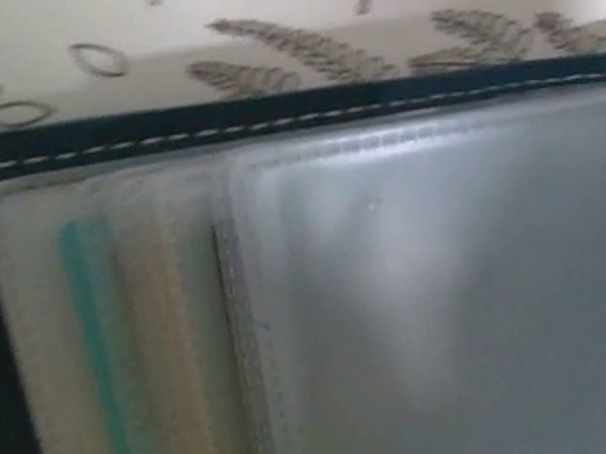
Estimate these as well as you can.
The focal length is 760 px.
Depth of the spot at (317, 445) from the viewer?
93 millimeters from the camera.
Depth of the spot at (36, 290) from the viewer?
87 millimeters from the camera.
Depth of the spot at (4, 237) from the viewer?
86 millimeters from the camera.
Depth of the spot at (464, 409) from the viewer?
99 millimeters from the camera.
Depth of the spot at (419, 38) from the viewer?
100 millimeters from the camera.
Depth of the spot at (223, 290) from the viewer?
89 millimeters from the camera.
